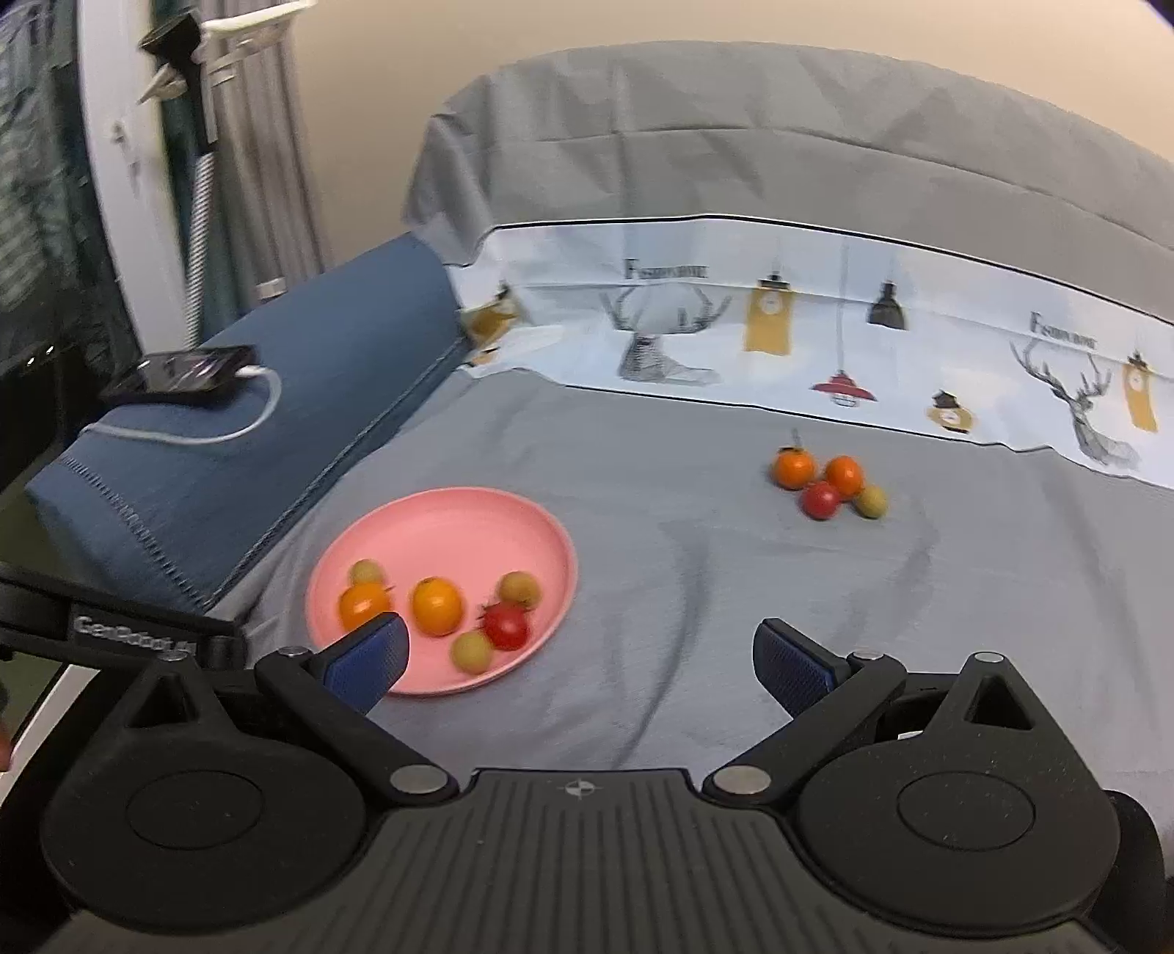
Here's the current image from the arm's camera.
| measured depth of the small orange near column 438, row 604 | 0.35 metres |
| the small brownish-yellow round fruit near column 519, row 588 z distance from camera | 0.37 metres |
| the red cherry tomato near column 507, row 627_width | 0.03 metres |
